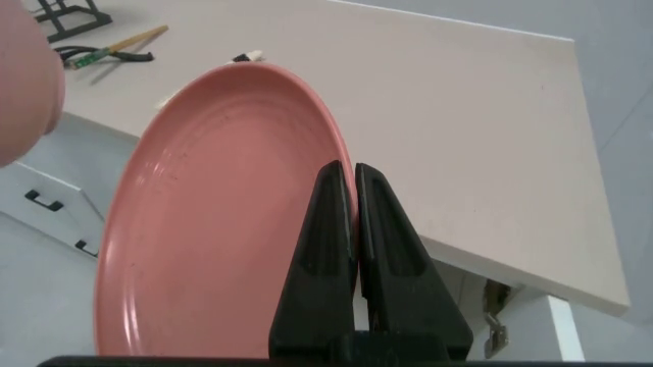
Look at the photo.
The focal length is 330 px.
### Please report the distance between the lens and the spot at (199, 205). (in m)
It's roughly 0.200 m from the lens.

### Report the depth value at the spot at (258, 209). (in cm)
Looks like 17.3 cm.

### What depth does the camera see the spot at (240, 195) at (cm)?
Depth: 18.4 cm.

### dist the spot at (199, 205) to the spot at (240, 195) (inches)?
Roughly 1.3 in in a straight line.

